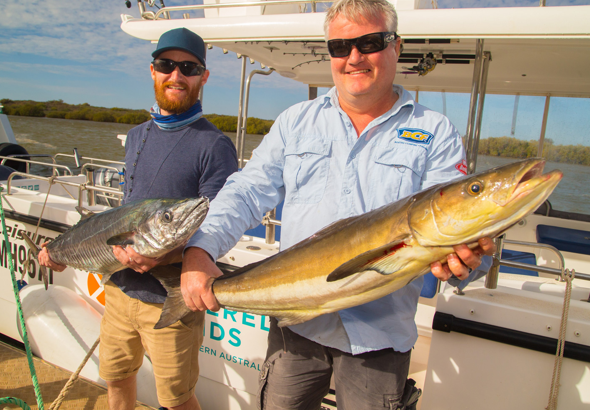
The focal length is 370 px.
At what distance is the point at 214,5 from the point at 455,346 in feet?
11.5

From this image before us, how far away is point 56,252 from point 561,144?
596 cm

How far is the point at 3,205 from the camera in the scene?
178 inches

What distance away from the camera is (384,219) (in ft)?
4.69

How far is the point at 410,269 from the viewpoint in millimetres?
1373

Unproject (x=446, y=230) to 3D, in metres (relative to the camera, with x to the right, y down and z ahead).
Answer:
(0.52, 0.09, 1.28)

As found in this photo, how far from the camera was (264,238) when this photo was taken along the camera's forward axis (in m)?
3.78

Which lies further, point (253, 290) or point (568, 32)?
point (568, 32)

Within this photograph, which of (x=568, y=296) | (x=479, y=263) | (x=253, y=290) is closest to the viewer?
(x=479, y=263)

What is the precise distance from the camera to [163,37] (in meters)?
2.61

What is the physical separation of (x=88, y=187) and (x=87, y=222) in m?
1.45

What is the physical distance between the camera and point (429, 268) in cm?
140

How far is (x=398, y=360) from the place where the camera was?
1741 mm

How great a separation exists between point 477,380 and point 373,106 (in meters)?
1.83

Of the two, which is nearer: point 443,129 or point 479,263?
point 479,263

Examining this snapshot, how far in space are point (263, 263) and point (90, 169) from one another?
13.2 feet

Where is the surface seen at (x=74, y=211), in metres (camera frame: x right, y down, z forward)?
(-2.43, 0.07, 4.05)

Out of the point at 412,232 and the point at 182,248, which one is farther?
the point at 182,248

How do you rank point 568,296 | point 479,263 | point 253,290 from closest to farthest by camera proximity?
point 479,263 → point 253,290 → point 568,296

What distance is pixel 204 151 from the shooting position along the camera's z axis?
94.2 inches

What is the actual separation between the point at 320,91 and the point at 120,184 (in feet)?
12.1

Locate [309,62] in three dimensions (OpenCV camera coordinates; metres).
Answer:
(0.20, -1.98, 5.11)

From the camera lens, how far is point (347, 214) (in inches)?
69.9
